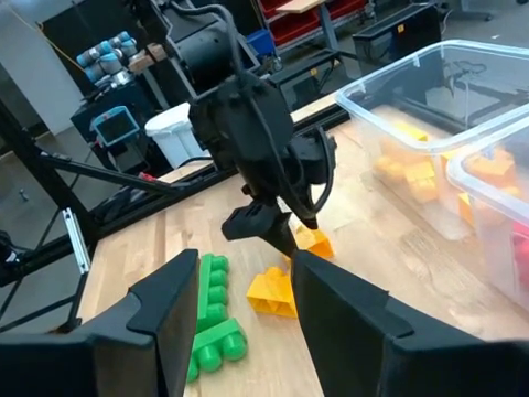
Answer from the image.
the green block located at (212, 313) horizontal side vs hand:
Left
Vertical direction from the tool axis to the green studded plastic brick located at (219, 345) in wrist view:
Down
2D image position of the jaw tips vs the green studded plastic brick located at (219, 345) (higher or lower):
Higher
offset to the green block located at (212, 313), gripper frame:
Left: 0.015 m, then down: 0.245 m, then forward: 0.286 m
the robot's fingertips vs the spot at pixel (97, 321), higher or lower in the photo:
Higher
